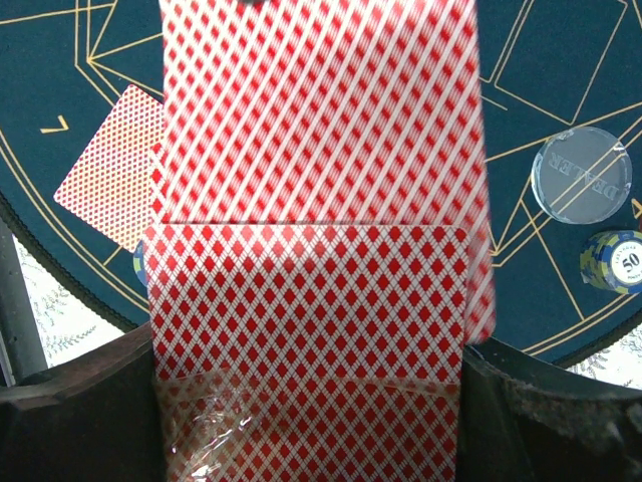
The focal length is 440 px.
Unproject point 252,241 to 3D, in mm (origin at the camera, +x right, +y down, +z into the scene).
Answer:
(-13, 0, 83)

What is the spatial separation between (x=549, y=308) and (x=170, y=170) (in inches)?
11.22

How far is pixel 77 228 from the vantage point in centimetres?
26.8

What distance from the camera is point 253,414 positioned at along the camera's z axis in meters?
0.088

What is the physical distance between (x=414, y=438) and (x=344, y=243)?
0.137 feet

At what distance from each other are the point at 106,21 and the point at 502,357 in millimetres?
295

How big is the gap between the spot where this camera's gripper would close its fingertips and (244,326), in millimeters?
64

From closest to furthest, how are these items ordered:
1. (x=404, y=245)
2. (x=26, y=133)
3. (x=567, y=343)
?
(x=404, y=245), (x=26, y=133), (x=567, y=343)

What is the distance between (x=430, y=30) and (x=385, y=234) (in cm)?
3.9

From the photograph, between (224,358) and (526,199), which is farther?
(526,199)

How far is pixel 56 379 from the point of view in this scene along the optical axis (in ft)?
0.238

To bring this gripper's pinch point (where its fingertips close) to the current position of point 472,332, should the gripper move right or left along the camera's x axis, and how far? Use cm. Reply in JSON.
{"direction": "right", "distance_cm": 3.6}

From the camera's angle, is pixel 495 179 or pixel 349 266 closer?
pixel 349 266

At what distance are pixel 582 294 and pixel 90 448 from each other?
0.315 meters

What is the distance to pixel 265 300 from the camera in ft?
0.277

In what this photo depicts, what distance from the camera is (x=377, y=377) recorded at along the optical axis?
0.279ft

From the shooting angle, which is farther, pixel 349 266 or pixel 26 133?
pixel 26 133

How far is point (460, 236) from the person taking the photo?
0.081 m

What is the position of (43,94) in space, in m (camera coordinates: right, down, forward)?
(-0.174, -0.091, 0.264)

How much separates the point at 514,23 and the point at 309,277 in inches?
11.19

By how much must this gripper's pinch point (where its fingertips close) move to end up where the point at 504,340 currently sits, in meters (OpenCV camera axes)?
(0.128, 0.047, 0.144)

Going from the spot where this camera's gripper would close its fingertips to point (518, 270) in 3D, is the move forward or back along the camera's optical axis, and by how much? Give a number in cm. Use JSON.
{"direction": "forward", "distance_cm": 14.3}

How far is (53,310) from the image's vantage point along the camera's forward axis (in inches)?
10.73

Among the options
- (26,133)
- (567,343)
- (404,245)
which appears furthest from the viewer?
(567,343)

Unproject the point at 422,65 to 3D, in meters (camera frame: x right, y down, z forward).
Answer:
(0.019, -0.033, 0.082)

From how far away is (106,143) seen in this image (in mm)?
268

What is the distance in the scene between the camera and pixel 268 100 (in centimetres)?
8.5
